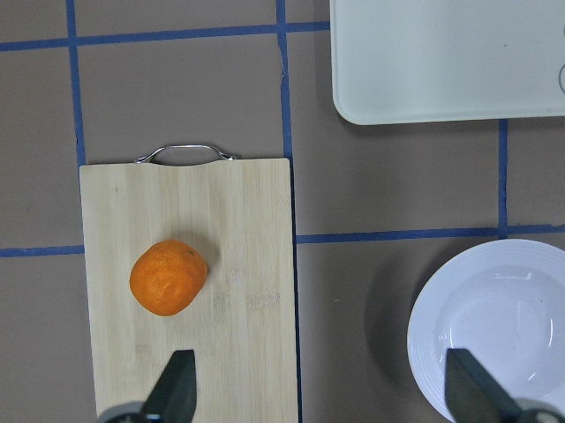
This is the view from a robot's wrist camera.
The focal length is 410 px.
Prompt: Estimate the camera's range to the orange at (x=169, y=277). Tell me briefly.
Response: The orange at (x=169, y=277) sits 16.5 in from the camera.

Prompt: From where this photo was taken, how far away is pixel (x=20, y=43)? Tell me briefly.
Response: From where the picture was taken, pixel (x=20, y=43) is about 18.7 in away.

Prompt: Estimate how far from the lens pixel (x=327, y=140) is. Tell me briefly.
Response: The camera is separated from pixel (x=327, y=140) by 18.4 in.

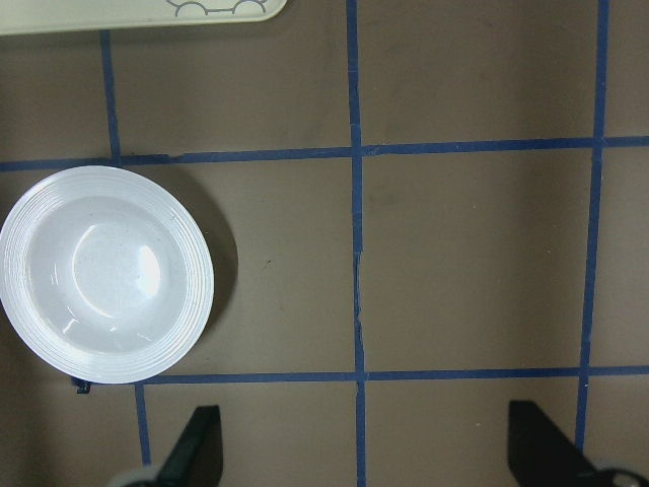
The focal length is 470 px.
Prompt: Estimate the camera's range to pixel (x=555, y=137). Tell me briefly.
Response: Pixel (x=555, y=137) sits 18.2 in from the camera.

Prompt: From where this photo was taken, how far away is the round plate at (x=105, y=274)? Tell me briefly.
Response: From where the picture was taken, the round plate at (x=105, y=274) is about 19.4 in away.

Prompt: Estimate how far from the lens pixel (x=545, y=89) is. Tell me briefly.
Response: The camera is separated from pixel (x=545, y=89) by 17.9 in.

